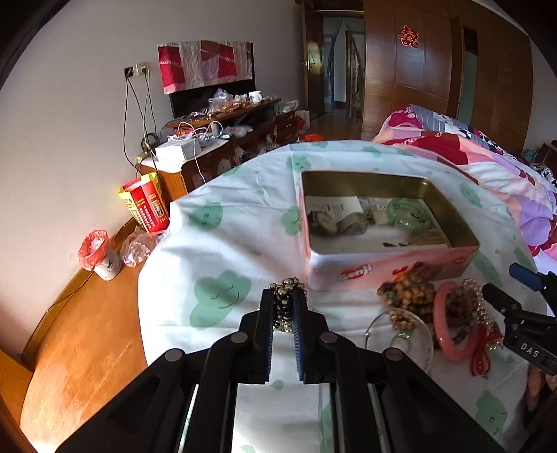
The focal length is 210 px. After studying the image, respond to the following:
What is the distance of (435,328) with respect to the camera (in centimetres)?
12.7

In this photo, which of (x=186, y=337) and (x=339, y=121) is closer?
(x=186, y=337)

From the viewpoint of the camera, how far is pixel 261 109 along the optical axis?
1552mm

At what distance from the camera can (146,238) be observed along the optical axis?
1.043m

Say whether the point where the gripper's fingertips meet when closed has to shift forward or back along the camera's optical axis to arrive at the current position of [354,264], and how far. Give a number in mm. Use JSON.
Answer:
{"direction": "forward", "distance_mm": 36}

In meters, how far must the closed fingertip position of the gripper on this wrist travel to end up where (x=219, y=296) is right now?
0.071

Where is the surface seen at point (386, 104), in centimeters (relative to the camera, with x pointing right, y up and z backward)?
(146.5, 187.5, -224.9)

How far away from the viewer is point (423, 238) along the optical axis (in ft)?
0.758

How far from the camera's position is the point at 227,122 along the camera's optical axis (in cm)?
129.9

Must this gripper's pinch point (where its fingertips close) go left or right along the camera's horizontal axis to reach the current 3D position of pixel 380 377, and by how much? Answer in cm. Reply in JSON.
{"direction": "right", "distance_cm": 3.4}

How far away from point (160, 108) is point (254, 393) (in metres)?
1.568

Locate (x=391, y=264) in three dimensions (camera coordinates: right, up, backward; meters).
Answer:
(0.096, -0.021, -0.167)

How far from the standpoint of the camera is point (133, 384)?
43 millimetres

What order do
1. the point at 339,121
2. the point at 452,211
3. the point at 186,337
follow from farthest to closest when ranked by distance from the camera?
the point at 339,121 → the point at 452,211 → the point at 186,337

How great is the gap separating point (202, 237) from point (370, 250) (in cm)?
18.7

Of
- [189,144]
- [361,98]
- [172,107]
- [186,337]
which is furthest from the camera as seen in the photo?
[361,98]

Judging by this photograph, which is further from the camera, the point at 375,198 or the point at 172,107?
the point at 172,107

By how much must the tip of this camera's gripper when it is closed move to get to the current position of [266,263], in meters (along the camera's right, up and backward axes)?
(-0.014, 0.012, -0.080)

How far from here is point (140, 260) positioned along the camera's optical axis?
99.2cm

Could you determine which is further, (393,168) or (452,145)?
(452,145)

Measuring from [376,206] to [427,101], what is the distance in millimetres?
3029

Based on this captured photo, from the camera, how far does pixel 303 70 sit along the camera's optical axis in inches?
93.95

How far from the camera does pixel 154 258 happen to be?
22.5 cm

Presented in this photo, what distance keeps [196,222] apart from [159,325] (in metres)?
0.130

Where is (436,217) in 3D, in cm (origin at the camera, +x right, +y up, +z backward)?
(22.7, 3.3, -25.2)

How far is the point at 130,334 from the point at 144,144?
111.5 centimetres

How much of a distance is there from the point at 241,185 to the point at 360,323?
10.01 inches
